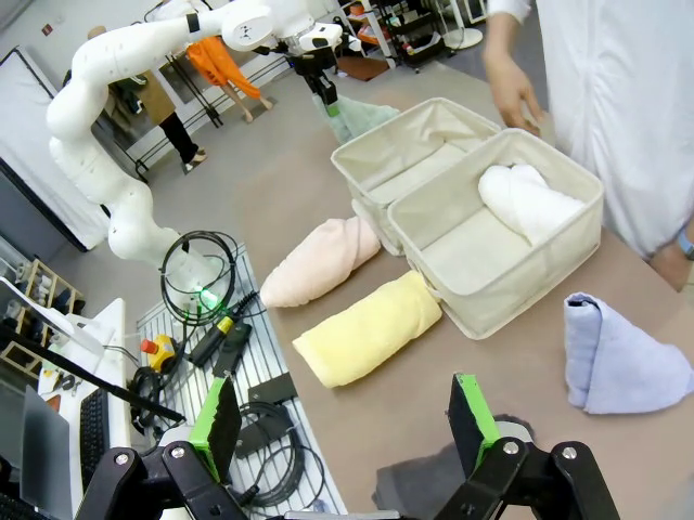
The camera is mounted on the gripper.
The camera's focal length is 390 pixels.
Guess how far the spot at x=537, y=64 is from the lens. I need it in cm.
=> Roughly 241.6 cm from the viewpoint.
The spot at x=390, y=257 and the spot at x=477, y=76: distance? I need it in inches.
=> Estimated: 97.0 in.
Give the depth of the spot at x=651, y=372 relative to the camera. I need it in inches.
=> Approximately 13.9 in.
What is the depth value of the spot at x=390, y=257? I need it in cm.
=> 73.3 cm.
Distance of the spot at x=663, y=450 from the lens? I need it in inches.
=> Looks like 14.0 in.
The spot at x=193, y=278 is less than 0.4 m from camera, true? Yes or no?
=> no
